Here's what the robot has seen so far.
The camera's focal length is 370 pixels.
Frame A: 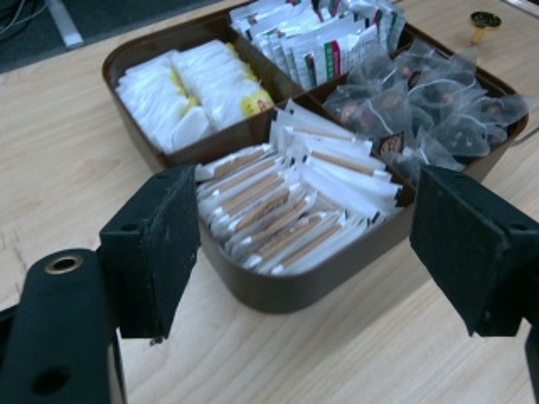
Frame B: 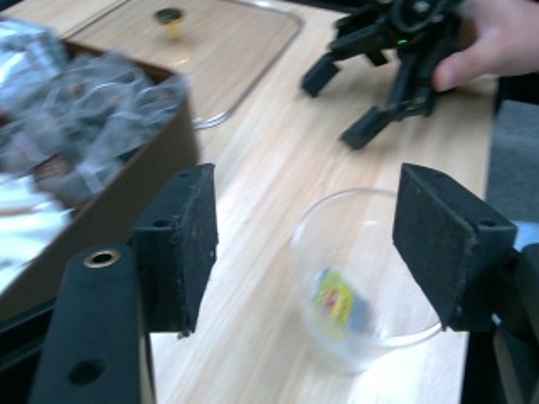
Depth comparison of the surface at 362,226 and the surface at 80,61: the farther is the surface at 80,61.
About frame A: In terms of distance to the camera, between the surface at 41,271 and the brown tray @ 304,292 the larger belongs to the brown tray @ 304,292.
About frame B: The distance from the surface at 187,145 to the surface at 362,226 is 15.3 centimeters.
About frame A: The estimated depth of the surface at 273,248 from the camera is 20.7 centimeters.
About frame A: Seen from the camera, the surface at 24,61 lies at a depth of 150.6 centimeters.
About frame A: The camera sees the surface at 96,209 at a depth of 28.9 centimeters.
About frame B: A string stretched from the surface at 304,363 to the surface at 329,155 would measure 17.1 centimeters.
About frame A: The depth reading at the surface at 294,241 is 20.9 centimeters.
